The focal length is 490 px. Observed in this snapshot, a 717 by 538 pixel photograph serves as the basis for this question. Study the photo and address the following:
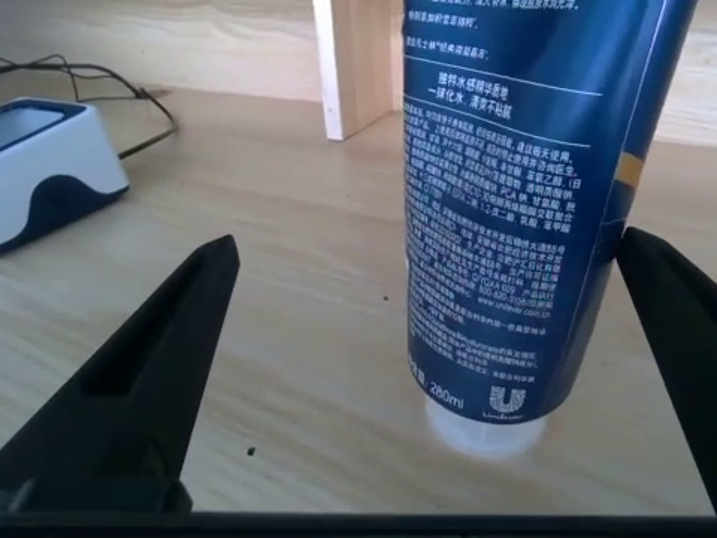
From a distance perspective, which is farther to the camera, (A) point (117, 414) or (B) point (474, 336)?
(B) point (474, 336)

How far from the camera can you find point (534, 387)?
140mm

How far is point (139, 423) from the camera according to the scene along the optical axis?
0.251 feet

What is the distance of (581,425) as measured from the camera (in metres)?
0.185

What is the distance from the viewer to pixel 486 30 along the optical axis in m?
0.103

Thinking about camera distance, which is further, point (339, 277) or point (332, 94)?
point (332, 94)

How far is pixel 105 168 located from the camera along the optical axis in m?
0.378

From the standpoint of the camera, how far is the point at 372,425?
196mm

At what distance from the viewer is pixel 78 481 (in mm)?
66

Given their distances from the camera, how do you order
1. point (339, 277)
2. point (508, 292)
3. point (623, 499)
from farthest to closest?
point (339, 277) > point (623, 499) > point (508, 292)

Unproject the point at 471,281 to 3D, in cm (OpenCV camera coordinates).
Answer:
(3.0, 0.4, 13.0)

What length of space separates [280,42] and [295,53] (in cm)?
2.2

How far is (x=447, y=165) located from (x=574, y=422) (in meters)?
0.122

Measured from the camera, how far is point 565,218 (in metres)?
0.108

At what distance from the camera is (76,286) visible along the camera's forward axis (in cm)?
30.0

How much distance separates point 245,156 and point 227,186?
0.210 ft

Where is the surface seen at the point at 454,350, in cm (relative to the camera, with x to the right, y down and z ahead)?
(2.9, 2.4, 14.4)

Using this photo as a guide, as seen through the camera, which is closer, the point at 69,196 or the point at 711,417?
the point at 711,417

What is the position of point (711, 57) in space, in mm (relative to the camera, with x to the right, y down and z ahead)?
(277, -166, 365)

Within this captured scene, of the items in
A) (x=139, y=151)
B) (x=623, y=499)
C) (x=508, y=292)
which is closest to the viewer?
(x=508, y=292)

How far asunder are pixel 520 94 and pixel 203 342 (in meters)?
0.084

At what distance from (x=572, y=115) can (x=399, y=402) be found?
0.140m

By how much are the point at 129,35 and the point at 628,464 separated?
77.0cm
